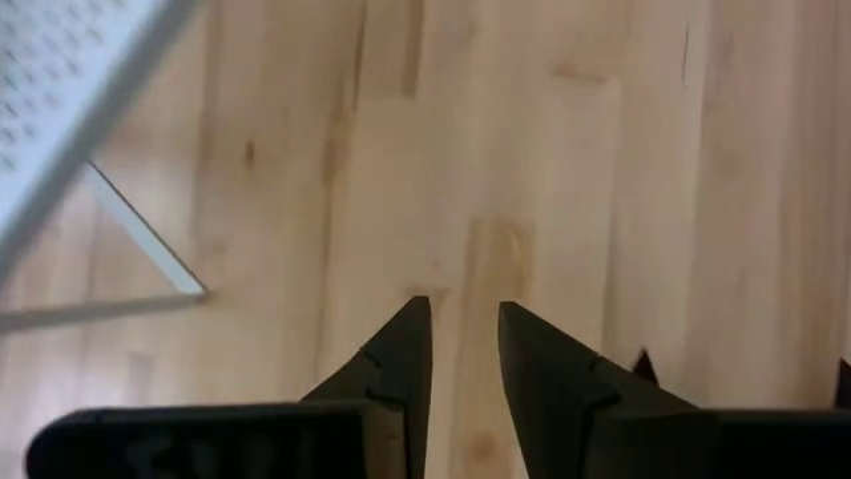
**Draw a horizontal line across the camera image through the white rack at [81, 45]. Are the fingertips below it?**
Yes.

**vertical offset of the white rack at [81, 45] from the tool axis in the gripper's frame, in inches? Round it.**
Move 3 inches up.

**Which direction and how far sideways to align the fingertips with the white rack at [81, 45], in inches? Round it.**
Looks like 6 inches to the left.

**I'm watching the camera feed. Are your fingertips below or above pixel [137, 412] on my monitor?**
In the shot, the fingertips are above pixel [137, 412].

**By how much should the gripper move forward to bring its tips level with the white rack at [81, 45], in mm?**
About 98 millimeters.

